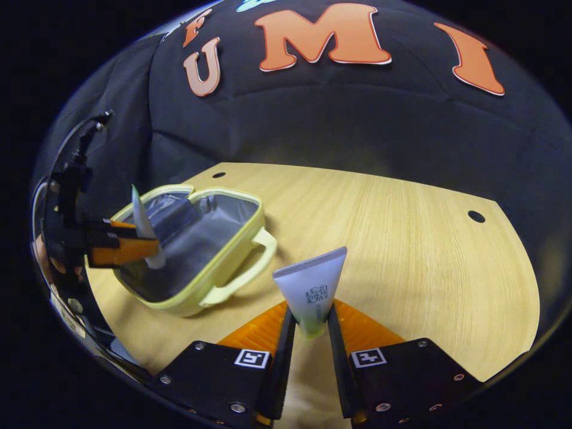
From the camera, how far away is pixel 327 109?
433mm

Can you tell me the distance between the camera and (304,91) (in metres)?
0.417

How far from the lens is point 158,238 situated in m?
0.321

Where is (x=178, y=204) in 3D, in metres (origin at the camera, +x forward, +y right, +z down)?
(0.363, -0.233, -0.027)

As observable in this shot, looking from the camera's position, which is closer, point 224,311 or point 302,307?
point 302,307

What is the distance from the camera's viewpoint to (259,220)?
0.296m

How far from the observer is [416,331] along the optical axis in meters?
0.151

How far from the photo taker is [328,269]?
0.319ft

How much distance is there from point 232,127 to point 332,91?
1.293 ft

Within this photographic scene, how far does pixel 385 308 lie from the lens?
0.196m

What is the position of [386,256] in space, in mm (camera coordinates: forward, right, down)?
(269, 162, 77)

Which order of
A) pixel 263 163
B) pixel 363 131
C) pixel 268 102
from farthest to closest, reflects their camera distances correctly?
pixel 263 163 > pixel 268 102 > pixel 363 131

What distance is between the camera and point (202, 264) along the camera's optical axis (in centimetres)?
30.6

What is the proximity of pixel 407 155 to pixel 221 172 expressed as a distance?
0.634 m

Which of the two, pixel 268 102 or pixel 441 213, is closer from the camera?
pixel 441 213

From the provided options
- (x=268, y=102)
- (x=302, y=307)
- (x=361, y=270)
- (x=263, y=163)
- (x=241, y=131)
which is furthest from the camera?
(x=263, y=163)

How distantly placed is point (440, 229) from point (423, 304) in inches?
7.79

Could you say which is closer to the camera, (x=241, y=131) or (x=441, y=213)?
(x=441, y=213)

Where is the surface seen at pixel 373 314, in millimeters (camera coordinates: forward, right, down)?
(194, 108, 146)

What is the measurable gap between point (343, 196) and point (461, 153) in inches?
14.31

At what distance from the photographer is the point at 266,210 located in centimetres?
43.1

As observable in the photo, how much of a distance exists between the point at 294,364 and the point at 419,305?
18.5 cm

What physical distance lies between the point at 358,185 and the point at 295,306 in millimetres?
442
